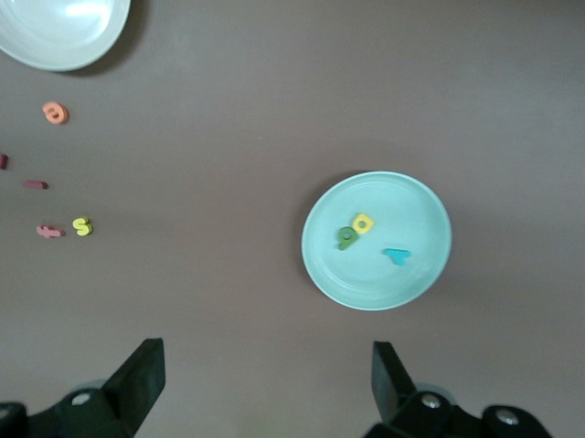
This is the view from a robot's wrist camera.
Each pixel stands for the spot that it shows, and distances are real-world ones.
The estimated distance from point (x=35, y=286) to point (x=228, y=418) is 37 cm.
Between point (x=401, y=109) and point (x=228, y=418), the more distant from the lens is point (x=228, y=418).
Point (x=268, y=278) appears at a camera distance of 52 cm.
Point (x=359, y=39) sits 43 cm from the camera.
Measured from the camera, point (x=274, y=145) is 47 cm away.
As the crow flies, point (x=274, y=145) to point (x=401, y=109) is 17 cm.
The camera is separated from point (x=35, y=286) by 53 cm.
From the lens, point (x=122, y=256) is about 52 cm away.
